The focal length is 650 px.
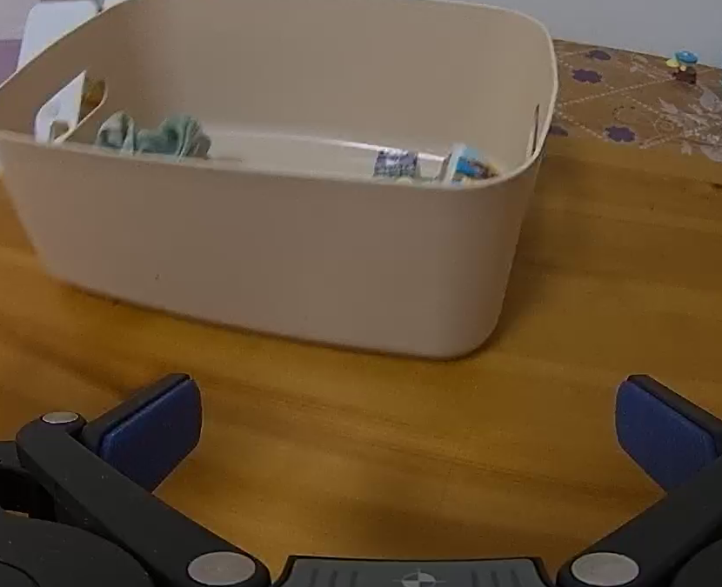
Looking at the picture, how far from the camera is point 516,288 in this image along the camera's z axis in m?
0.367

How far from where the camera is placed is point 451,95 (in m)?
0.414

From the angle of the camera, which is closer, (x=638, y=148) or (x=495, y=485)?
(x=495, y=485)

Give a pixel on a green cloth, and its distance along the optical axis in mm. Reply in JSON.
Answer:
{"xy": [157, 136], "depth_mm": 386}

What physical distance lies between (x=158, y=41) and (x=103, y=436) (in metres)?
0.404

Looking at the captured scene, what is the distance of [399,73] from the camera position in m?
0.413

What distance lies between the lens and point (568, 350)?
332mm

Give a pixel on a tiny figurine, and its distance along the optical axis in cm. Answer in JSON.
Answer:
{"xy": [685, 66], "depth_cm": 54.3}

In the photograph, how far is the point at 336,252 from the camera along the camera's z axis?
269mm

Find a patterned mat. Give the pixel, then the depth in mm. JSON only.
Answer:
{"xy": [692, 116], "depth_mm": 505}

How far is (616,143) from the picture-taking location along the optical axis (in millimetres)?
473

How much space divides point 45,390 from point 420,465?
202mm

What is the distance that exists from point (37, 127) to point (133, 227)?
0.197m

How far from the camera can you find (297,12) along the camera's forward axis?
0.404m

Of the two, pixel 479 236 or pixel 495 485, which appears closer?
pixel 479 236

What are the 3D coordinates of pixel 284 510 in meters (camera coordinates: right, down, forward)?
(-0.035, 0.096, 0.274)

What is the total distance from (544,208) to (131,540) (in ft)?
1.284

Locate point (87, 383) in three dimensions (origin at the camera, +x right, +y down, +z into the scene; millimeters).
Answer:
(-147, 50, 327)

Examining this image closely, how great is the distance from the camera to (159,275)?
31.4cm

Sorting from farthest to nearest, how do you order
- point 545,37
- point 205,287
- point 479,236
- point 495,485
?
point 545,37 > point 205,287 > point 495,485 > point 479,236
